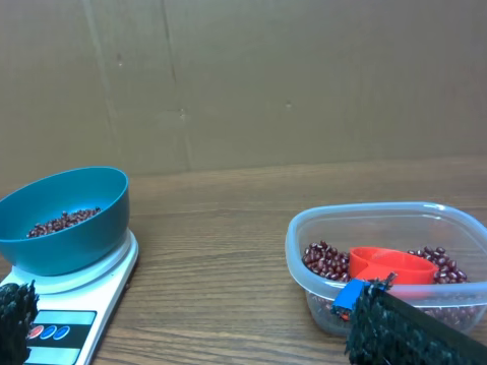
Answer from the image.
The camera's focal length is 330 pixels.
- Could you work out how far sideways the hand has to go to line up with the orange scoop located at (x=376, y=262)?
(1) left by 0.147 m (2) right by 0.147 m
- 2
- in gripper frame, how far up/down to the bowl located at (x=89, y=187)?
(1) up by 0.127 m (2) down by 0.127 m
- 2
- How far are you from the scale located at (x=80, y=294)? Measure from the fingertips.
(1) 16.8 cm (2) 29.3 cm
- 2
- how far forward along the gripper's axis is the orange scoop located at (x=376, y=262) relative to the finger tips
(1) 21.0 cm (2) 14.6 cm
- 2
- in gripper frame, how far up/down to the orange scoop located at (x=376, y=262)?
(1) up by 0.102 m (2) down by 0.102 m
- 2
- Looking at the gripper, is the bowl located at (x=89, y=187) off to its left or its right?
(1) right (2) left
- 2
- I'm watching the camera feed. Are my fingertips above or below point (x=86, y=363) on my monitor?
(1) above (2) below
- 1
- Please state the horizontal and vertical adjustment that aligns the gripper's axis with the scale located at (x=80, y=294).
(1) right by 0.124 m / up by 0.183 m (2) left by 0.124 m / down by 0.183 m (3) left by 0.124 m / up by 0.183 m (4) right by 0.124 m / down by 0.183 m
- 2
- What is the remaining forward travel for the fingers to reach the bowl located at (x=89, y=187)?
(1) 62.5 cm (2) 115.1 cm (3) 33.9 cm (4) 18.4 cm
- 3
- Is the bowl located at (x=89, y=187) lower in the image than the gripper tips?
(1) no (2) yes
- 1
